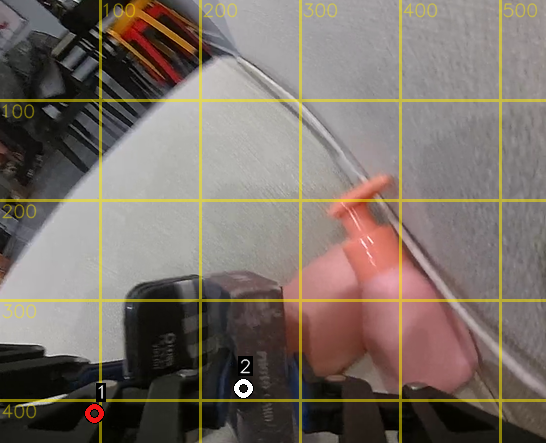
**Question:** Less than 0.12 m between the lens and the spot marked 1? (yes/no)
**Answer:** yes

